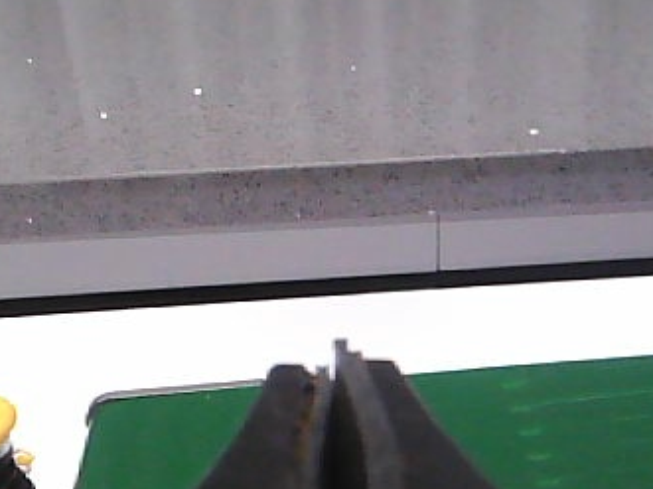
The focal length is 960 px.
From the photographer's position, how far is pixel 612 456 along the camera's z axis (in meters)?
0.39

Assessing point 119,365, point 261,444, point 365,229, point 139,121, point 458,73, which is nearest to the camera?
point 261,444

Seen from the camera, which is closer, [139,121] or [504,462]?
[504,462]

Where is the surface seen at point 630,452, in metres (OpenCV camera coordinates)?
(0.121, 0.082, 0.389)

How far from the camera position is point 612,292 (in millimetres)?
627

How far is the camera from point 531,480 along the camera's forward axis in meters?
0.38

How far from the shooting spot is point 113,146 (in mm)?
636

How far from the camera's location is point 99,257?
631 millimetres

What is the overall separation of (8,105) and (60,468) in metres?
0.32

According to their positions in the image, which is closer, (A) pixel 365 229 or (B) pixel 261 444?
(B) pixel 261 444

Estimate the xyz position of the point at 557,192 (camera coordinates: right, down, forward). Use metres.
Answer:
(0.146, -0.033, 0.612)

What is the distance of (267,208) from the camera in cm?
61.0

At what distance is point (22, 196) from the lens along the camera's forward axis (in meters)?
0.60

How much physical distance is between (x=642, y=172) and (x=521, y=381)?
0.756ft

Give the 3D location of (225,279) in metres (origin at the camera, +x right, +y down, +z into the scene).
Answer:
(-0.067, 0.023, 0.645)

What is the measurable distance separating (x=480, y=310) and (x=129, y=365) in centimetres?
22.1

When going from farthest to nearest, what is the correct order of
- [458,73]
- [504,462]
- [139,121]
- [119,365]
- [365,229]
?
[458,73], [139,121], [365,229], [119,365], [504,462]

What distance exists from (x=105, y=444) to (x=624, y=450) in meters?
0.21

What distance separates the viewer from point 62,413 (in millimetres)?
547

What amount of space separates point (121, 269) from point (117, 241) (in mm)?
22

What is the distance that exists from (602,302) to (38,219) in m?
0.36

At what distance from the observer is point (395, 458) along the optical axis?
0.305 feet

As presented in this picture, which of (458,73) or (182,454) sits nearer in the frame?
(182,454)
